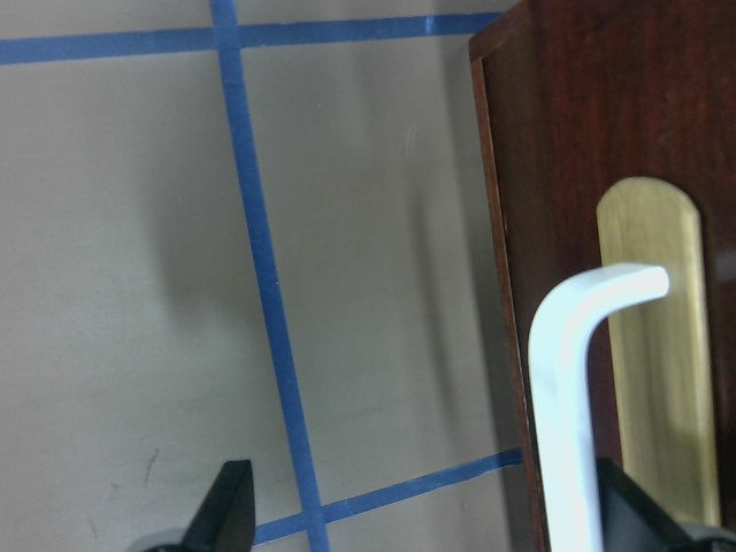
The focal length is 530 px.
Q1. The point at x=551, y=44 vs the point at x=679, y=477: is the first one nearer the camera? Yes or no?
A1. No

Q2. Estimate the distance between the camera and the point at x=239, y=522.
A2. 5.2 in

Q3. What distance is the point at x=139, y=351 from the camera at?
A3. 9.6 in

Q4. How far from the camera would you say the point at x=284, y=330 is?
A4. 10.3 in

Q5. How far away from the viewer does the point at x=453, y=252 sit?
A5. 11.2 in

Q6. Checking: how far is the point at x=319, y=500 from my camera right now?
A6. 10.9 in

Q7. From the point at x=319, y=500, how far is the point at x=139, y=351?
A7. 4.6 in

